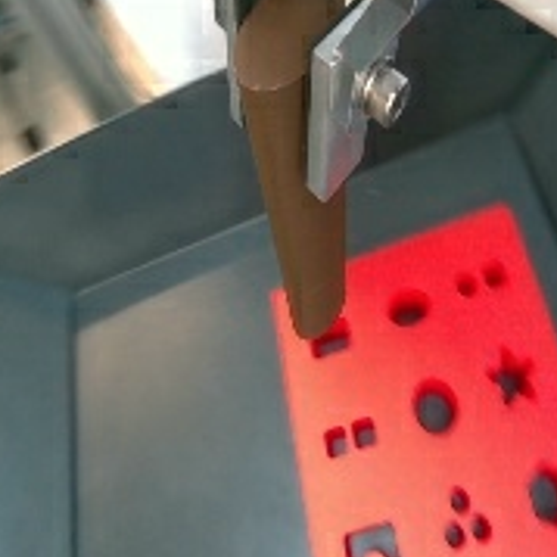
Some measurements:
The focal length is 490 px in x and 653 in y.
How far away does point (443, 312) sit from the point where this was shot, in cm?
I'd estimate 43.8 cm.

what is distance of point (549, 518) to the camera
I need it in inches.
Maybe 16.1 in.

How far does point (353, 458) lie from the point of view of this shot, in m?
That's 0.421 m.

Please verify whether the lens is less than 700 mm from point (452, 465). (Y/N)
Y.

